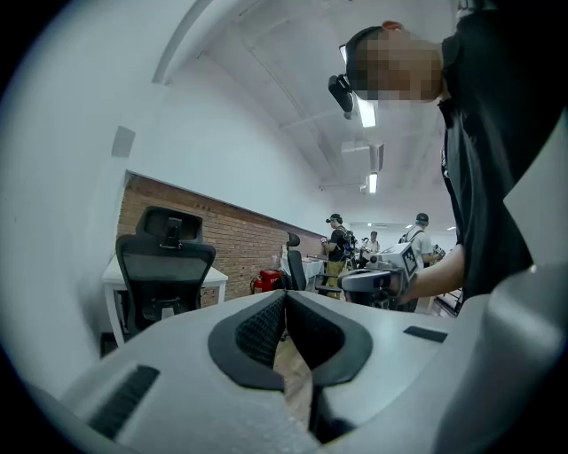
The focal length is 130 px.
(1) Tell me the distance between the desk at column 212, row 279 and the spot at pixel column 235, row 246. In m, please.
Solution: 0.91 meters
(2) Please estimate how far the spot at pixel column 391, row 148 lies from the spot at pixel column 221, row 158. In m, please.
Solution: 3.50 meters
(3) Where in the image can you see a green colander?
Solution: The camera can't see the green colander from here.
(4) How far is the spot at pixel column 197, row 212 from where the picture was taken in m?
Solution: 1.31 meters
